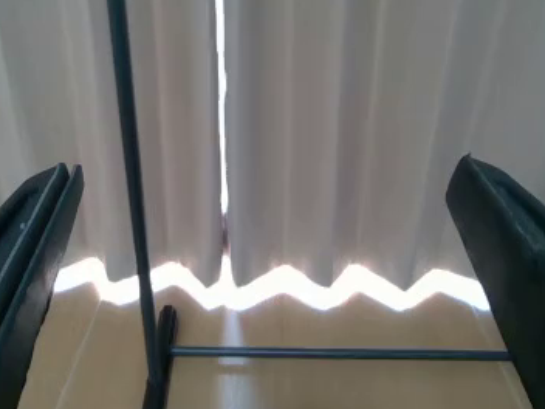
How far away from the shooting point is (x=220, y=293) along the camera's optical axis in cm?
109.6

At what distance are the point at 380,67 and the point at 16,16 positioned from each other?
25.06 inches

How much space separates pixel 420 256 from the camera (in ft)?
3.56

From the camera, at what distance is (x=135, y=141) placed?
669 millimetres

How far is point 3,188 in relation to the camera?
103.6 centimetres

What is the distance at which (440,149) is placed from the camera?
0.95 meters

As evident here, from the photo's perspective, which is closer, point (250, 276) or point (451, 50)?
point (451, 50)

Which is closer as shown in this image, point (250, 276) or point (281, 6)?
point (281, 6)

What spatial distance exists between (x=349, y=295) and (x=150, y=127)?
1.815 feet

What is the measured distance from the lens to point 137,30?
0.85 meters

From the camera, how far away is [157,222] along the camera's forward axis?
3.496 feet

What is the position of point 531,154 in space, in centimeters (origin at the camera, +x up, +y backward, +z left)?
(9.3, -96.2, -47.2)

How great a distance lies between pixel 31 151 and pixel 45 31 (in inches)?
9.92

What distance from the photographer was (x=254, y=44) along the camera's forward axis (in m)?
0.85

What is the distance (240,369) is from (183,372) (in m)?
0.11

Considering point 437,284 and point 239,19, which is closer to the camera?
point 239,19

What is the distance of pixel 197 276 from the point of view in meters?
1.10

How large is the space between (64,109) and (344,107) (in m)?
0.53

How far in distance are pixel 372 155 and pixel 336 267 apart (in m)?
0.26

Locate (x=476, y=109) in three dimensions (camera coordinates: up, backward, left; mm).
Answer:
(169, -921, -357)

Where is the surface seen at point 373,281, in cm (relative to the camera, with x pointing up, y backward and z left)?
(-16.8, -112.3, -21.8)
